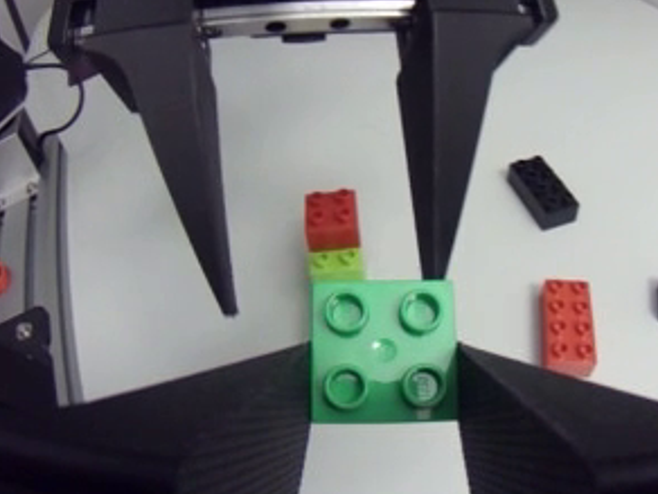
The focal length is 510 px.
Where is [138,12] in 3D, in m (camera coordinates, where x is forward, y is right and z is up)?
(0.125, -0.055, 0.063)

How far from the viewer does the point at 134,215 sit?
1.479 feet

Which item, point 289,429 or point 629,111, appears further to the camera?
point 629,111

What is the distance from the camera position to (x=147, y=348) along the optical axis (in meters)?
0.350

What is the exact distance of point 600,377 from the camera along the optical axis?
28.0 centimetres

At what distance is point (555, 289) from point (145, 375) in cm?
28.1

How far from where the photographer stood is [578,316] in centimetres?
29.2

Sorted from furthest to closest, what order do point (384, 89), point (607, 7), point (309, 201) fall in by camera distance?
point (607, 7) > point (384, 89) > point (309, 201)

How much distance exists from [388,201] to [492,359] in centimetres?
32.9

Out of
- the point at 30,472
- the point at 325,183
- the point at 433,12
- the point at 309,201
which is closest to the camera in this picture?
the point at 30,472

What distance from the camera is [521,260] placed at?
1.157ft

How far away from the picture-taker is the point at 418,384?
10.7 centimetres

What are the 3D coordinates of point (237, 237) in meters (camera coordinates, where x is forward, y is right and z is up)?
(0.411, -0.074, 0.007)

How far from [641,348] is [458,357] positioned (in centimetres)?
25.5

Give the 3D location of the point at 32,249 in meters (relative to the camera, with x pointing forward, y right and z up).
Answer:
(0.391, -0.257, -0.005)

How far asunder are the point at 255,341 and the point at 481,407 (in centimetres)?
27.0

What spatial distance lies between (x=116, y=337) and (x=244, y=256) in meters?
0.119

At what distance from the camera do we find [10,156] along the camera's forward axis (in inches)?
16.61

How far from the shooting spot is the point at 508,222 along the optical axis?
378 millimetres

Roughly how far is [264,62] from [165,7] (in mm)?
521

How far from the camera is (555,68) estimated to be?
520 mm

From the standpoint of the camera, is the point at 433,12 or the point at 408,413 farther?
the point at 433,12
